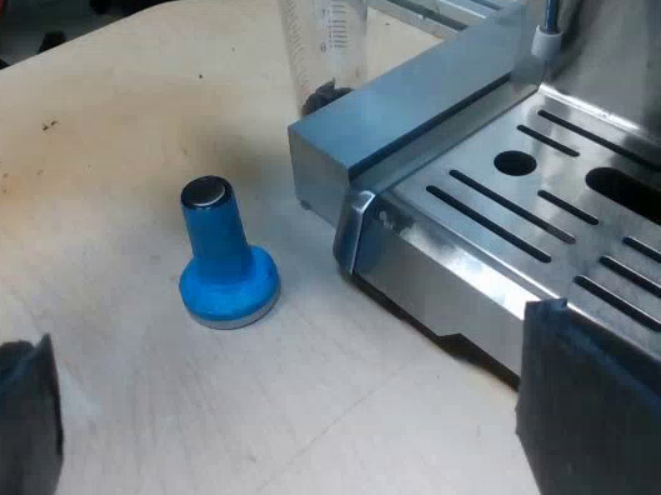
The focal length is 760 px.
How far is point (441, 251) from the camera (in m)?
0.324
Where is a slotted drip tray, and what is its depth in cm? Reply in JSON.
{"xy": [561, 195], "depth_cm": 33.6}
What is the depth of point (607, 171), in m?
0.346
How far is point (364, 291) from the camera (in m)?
0.383
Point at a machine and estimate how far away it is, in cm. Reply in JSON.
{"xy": [411, 108], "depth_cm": 40.8}
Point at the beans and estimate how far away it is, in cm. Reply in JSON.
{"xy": [328, 93], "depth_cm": 44.0}
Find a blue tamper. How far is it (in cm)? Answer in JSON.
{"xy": [224, 258], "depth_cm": 36.2}
